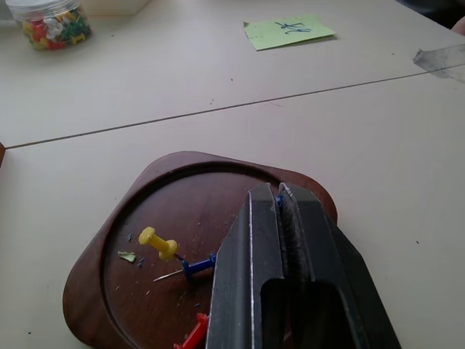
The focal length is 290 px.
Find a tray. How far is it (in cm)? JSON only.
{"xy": [187, 195], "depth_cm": 14.4}
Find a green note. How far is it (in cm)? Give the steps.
Position in the image: (275, 33)
Edges: (247, 37), (325, 26)
Apparent span = sqrt((325 - 247)^2 + (37 - 26)^2) = 79 px
Physical span: about 8.4 cm
Distance from the camera = focal length * physical span / apparent span = 290 * 8.4 / 79 = 30.8 cm
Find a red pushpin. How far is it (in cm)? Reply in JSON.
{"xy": [199, 332], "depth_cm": 9.9}
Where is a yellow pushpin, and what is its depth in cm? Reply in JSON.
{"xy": [167, 249], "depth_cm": 11.7}
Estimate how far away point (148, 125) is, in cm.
20.2
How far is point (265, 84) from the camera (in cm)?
23.0
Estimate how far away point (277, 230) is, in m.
0.068
